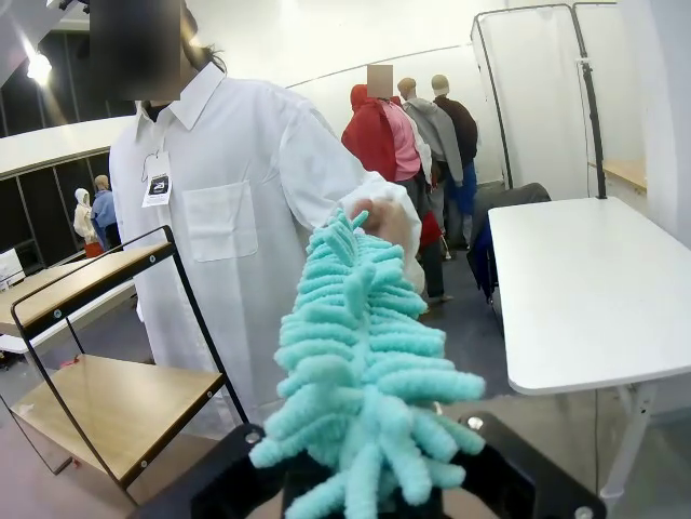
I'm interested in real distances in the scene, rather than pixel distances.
What is the distance between the spot at pixel (501, 105) and the spot at pixel (67, 173), measured point to point? No need to be exact.
Answer: Best guess: 6.9 metres.
Where along the depth axis is the spot at pixel (501, 105), counting from the camera? No need to be exact.
Answer: Estimated at 3.2 metres.
Of the spot at pixel (605, 98) and the spot at pixel (67, 173), which one is farther from the camera?
Answer: The spot at pixel (67, 173) sits farther back.
distance camera the spot at pixel (85, 151)
No need to be exact.
Answer: I'd say 5.8 metres.
